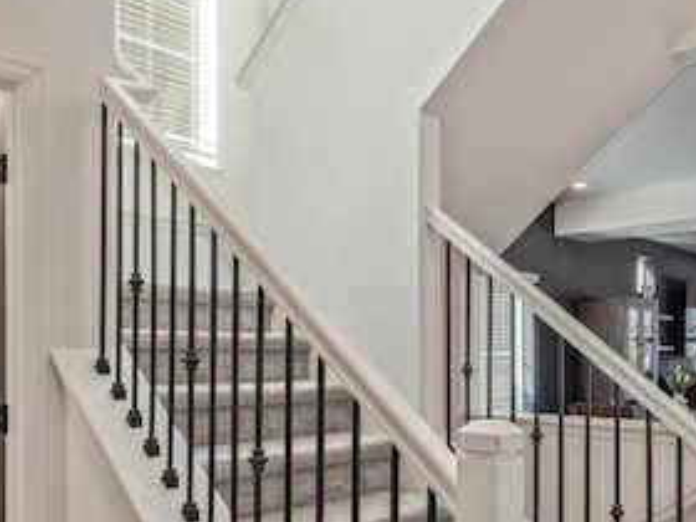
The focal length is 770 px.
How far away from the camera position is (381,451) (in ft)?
8.90

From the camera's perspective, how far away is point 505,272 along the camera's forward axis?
8.93 ft

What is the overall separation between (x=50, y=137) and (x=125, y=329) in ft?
2.20

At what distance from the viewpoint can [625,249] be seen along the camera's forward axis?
8.65m

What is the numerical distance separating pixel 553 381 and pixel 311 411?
16.2 feet

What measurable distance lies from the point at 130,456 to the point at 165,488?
143 mm

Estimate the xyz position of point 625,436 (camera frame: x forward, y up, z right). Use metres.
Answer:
(3.13, -0.75, 1.19)

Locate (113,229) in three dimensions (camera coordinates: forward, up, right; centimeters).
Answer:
(252, 9, -74)

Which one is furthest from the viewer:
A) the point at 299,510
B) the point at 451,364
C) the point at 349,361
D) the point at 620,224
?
the point at 620,224

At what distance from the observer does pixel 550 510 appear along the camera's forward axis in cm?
336

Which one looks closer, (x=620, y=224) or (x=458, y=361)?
(x=458, y=361)

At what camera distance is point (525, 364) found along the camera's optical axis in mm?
6490

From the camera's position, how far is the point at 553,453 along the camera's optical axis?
11.5ft

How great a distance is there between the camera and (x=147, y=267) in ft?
11.6

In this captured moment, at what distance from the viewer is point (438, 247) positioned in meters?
3.03

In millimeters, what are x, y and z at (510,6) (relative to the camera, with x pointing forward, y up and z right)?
(2794, 896, 588)

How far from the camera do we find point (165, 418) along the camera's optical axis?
86.6 inches

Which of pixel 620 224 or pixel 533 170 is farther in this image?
pixel 620 224

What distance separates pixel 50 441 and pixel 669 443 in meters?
2.32

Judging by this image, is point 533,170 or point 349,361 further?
point 533,170

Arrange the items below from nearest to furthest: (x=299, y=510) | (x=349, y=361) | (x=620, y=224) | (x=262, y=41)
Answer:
(x=349, y=361) < (x=299, y=510) < (x=262, y=41) < (x=620, y=224)

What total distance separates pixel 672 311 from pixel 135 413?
863 cm

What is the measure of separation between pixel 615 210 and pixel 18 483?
603cm
